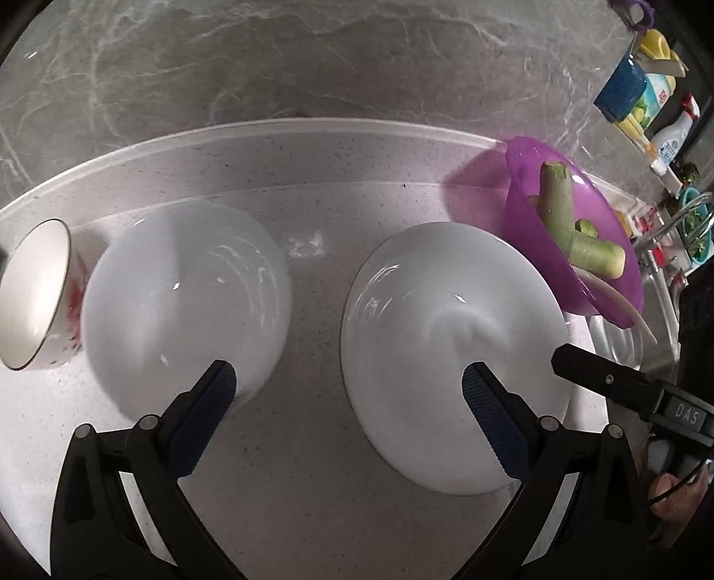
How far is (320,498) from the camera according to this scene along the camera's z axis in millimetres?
120

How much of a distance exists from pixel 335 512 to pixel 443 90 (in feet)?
0.98

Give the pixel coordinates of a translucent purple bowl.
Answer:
(575, 286)

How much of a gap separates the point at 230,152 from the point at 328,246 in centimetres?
10.4

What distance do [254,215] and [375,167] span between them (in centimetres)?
11.0

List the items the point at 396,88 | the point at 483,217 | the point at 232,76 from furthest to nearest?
1. the point at 483,217
2. the point at 396,88
3. the point at 232,76

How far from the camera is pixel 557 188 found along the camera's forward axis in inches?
7.47

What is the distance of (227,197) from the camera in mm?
204

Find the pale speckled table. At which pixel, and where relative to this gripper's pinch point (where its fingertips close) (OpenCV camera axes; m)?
(312,179), offset (-0.030, -0.128, 0.090)

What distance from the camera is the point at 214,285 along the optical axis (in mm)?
161

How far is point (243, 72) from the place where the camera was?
0.402 ft

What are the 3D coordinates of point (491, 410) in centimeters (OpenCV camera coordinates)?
(5.1, 4.3, 8.2)

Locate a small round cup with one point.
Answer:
[35,295]

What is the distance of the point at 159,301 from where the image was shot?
148mm

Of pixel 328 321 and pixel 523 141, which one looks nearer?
pixel 328 321

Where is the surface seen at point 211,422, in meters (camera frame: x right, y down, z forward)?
(-0.049, 0.047, 0.082)

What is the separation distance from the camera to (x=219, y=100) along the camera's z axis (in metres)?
0.14

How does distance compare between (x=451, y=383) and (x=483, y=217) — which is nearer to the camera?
(x=451, y=383)

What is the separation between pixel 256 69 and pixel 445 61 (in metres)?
0.13

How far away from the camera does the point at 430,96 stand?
173mm
